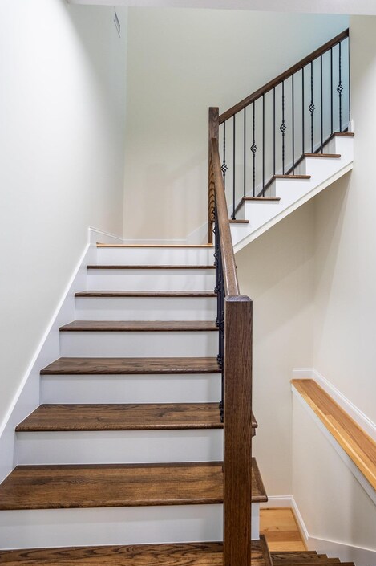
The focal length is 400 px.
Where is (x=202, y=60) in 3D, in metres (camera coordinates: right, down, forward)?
(0.16, -2.44, 4.22)

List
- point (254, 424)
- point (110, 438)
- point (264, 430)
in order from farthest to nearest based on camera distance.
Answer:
1. point (264, 430)
2. point (110, 438)
3. point (254, 424)

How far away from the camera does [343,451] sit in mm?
2519

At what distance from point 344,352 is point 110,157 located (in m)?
2.60

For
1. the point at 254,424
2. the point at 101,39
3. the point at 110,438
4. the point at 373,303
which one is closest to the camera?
the point at 254,424

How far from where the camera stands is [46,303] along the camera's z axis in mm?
2156

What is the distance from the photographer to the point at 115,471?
1.78 metres

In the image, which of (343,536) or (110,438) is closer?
(110,438)

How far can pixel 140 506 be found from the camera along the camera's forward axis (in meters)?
1.58

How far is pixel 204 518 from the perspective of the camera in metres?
1.59

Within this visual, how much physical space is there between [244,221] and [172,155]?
1689mm

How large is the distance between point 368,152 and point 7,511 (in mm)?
2768

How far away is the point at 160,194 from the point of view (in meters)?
4.30

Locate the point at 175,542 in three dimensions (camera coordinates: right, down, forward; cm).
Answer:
(-4, 99, 161)

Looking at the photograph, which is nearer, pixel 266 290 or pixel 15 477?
pixel 15 477

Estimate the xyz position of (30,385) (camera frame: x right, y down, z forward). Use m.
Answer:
(-0.73, 0.47, 1.95)

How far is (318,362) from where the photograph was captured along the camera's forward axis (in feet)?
12.4

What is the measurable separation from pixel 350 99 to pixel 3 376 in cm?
294

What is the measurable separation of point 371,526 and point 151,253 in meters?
2.18

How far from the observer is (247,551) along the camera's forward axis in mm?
1298

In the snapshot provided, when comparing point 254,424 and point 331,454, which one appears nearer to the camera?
point 254,424

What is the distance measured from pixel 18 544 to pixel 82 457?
0.36 metres

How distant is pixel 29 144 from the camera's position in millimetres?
1851
